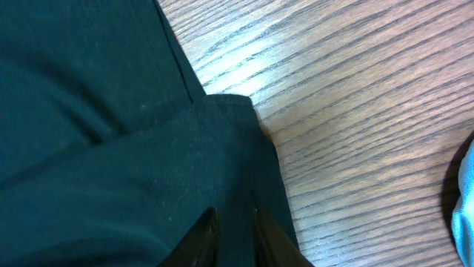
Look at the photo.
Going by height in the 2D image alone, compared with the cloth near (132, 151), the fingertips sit lower.
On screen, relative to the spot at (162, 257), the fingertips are higher.
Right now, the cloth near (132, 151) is 11.7 cm from the gripper tips.
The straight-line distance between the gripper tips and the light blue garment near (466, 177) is 14.7 cm.
